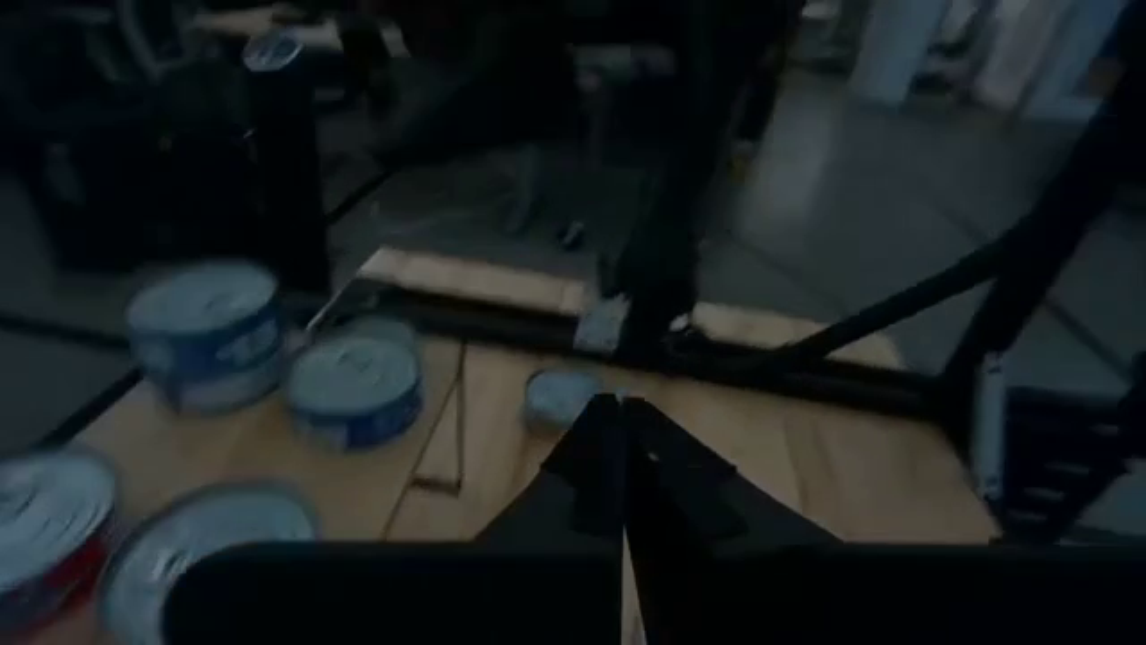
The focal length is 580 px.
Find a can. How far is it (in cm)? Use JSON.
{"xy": [205, 325], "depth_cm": 33.6}
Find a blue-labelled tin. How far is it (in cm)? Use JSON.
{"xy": [355, 377], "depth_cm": 36.6}
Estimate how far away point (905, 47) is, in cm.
490.3
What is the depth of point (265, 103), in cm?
132.1
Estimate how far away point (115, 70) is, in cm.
281.1
